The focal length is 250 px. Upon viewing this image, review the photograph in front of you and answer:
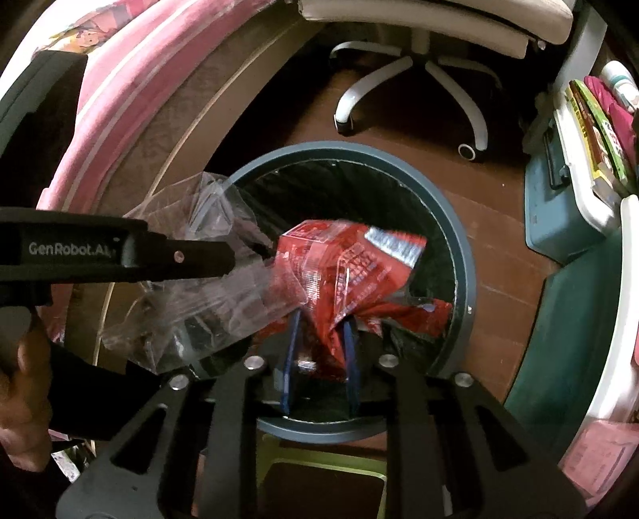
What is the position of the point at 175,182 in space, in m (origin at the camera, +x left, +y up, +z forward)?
(0.255, 0.130, 0.364)

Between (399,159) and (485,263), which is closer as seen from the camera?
(399,159)

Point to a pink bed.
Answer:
(120, 80)

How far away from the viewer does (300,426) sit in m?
0.170

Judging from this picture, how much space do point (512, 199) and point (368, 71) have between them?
586mm

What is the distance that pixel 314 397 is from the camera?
215mm

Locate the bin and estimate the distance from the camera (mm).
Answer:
(463, 256), 175 mm

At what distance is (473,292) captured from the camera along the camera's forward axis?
0.166 m

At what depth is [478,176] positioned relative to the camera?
1.575ft

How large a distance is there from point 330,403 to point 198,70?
0.524m

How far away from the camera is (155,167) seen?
1.051 ft

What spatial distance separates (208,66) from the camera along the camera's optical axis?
313 millimetres

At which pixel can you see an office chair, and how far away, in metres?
[457,92], 0.410 metres

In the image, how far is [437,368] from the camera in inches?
6.44

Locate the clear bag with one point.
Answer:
(215, 304)

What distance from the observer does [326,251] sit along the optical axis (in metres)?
0.117

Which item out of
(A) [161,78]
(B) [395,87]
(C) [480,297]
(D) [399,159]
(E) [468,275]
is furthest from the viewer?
(B) [395,87]

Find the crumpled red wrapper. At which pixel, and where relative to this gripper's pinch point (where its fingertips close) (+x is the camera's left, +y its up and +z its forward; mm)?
(343, 272), offset (-9, 30, -19)

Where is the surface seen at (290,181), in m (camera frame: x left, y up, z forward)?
(0.033, 0.082, 0.256)

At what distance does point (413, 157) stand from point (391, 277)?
1.683 feet

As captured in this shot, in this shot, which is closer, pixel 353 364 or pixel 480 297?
pixel 353 364

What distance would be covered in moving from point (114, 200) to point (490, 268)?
697 millimetres
